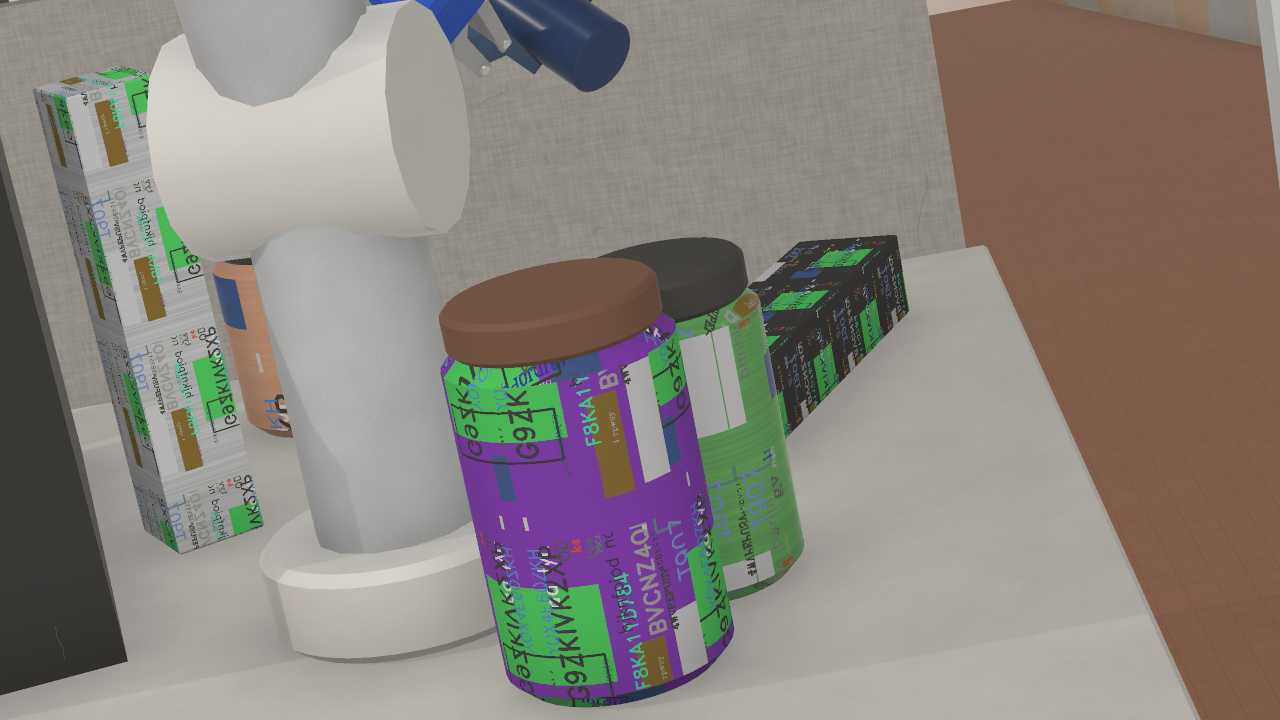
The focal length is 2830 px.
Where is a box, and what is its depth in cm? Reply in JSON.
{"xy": [148, 315], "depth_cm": 115.0}
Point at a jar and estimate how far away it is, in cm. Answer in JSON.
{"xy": [585, 481], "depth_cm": 91.3}
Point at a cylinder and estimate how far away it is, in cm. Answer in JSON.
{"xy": [568, 38], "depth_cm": 127.8}
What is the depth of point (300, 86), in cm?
97.1
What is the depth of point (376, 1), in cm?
121.6
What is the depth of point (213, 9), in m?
0.959
